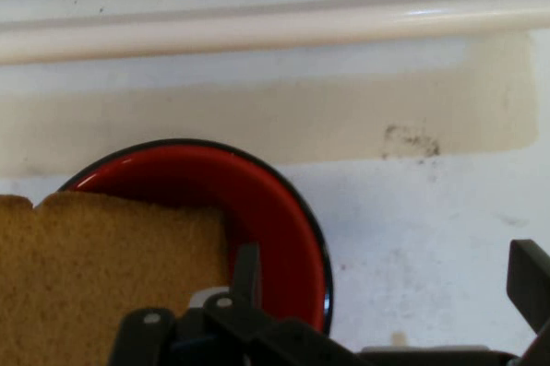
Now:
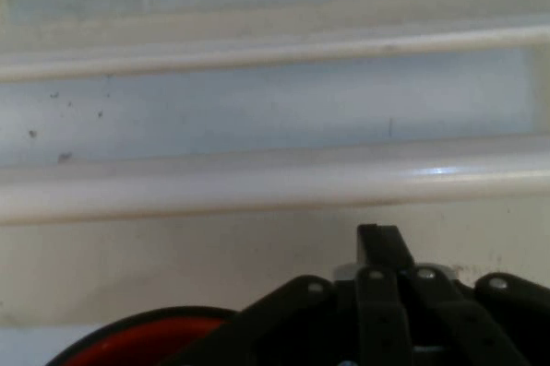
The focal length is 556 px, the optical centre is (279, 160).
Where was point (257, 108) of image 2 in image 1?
[234, 4]
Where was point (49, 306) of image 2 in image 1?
[66, 160]
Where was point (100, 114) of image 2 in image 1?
[101, 10]
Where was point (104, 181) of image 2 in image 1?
[112, 25]
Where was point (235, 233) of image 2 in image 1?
[216, 104]
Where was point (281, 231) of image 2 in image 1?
[253, 102]
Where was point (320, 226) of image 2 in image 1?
[285, 98]
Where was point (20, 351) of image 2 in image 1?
[44, 193]
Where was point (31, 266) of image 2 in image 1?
[50, 130]
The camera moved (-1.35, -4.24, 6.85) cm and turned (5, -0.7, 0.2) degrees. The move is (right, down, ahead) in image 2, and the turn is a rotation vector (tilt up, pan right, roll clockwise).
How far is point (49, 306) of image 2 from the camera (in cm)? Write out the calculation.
Same point in image 1: (66, 160)
Lens distortion: small
Without the rotation = (66, 160) rotated by (-5, 0.7, -0.2) degrees = (73, 209)
Disparity in y = 209 - 306 = -97 px
Pixels from centre = 209 - 160 = 49 px
Depth = (focal length · move down - pixels from centre · move ahead) / disparity = (556 · (-4.24) - 49 · 6.85) / (-97) = (-2357.44 - 335.65) / (-97) = -2693.09 / (-97) = 27.8 cm
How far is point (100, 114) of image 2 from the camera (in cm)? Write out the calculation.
Same point in image 1: (101, 10)
Lens distortion: small
Without the rotation = (101, 10) rotated by (-5, 0.7, -0.2) degrees = (111, 62)
Disparity in y = 62 - 114 = -52 px
Pixels from centre = 62 - 160 = -98 px
Depth = (focal length · move down - pixels from centre · move ahead) / disparity = (556 · (-4.24) - (-98) · 6.85) / (-52) = (-2357.44 - (-671.3)) / (-52) = -1686.14 / (-52) = 32.4 cm
